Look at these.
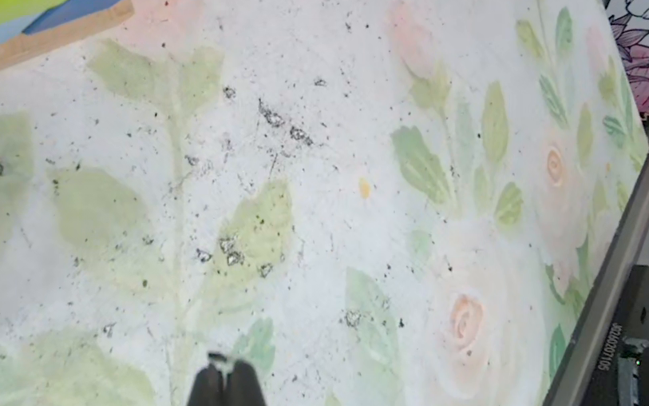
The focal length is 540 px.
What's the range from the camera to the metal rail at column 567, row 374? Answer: By my estimate, the metal rail at column 567, row 374 is 15 inches from the camera.
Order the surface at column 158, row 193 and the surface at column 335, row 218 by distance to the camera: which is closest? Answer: Between the surface at column 335, row 218 and the surface at column 158, row 193, the nearer to the camera turns out to be the surface at column 158, row 193.
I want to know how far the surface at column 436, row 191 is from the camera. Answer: The distance between the lens and the surface at column 436, row 191 is 12 inches.
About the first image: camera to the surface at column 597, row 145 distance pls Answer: The image puts the surface at column 597, row 145 at a depth of 18 inches.
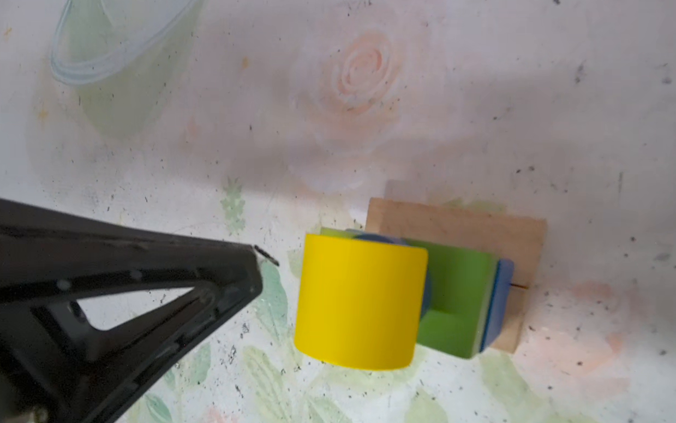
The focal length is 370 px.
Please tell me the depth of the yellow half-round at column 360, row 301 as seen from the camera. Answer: From the lens, the yellow half-round at column 360, row 301 is about 3 inches away.
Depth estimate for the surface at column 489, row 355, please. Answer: The z-distance from the camera to the surface at column 489, row 355 is 6 inches.
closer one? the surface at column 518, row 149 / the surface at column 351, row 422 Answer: Checking the surface at column 518, row 149 against the surface at column 351, row 422, the one with less depth is the surface at column 518, row 149.
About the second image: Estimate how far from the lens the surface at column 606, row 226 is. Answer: The camera depth at the surface at column 606, row 226 is 5 inches.
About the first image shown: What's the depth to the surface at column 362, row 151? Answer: The distance from the camera to the surface at column 362, row 151 is 10 inches.
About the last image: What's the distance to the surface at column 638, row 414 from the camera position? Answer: The z-distance from the camera to the surface at column 638, row 414 is 5 inches.
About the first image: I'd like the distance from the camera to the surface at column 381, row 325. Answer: The range from the camera to the surface at column 381, row 325 is 10 inches.
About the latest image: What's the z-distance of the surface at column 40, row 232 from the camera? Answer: By my estimate, the surface at column 40, row 232 is 4 inches from the camera.
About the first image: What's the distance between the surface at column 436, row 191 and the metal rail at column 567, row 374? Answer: A straight line from the surface at column 436, row 191 to the metal rail at column 567, row 374 would be 6 inches long.
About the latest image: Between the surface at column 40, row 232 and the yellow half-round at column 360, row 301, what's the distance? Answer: distance from the surface at column 40, row 232 to the yellow half-round at column 360, row 301 is roughly 3 inches
